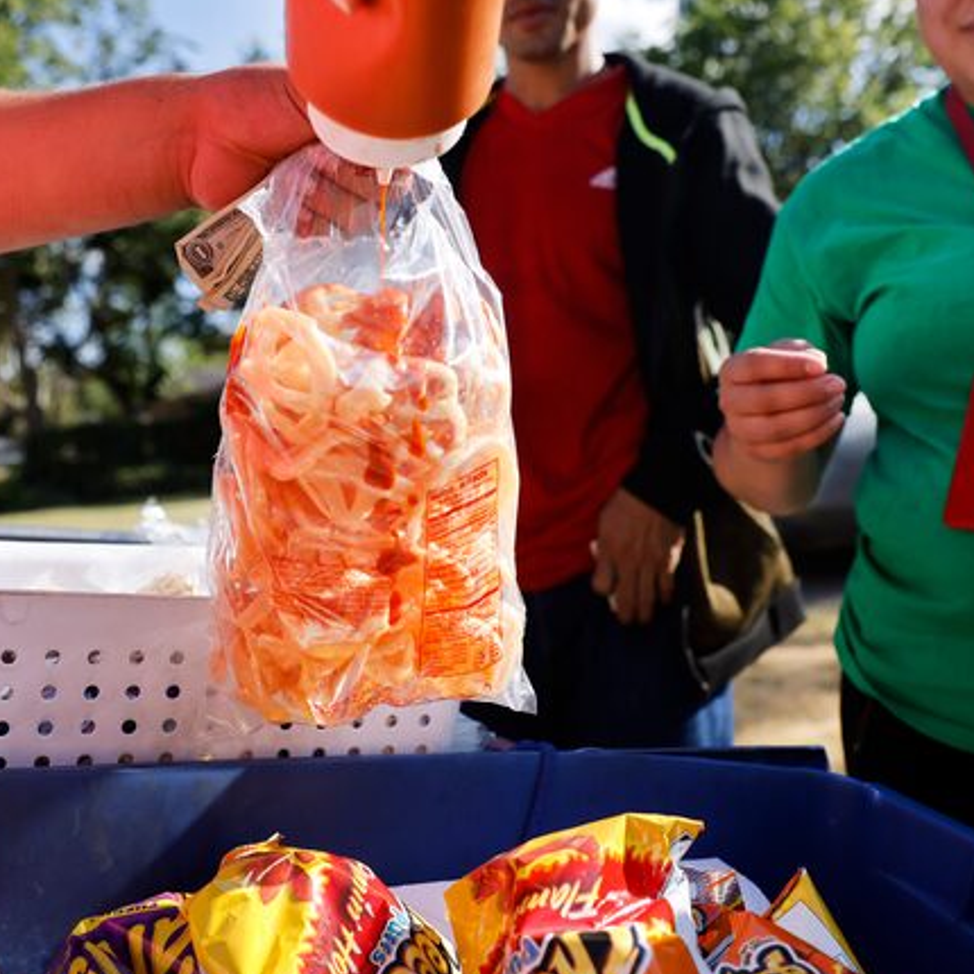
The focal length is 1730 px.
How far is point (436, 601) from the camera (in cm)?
90.8
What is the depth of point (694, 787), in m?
0.917
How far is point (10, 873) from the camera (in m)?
0.825
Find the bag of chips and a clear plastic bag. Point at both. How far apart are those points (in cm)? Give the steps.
Bag of chips: pixel (318, 945), depth: about 75.6 cm
Clear plastic bag: pixel (365, 456), depth: about 87.9 cm
Offset in the image plane: about 21.3 cm
Depth offset = 87.9 - 75.6 = 12.3 cm
Total distance = sqrt(offset in the image plane^2 + depth offset^2) = sqrt(21.3^2 + 12.3^2) = 24.6 cm
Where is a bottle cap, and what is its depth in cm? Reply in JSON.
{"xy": [381, 146], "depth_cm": 77.0}
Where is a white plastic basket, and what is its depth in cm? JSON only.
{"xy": [94, 660], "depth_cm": 91.8}
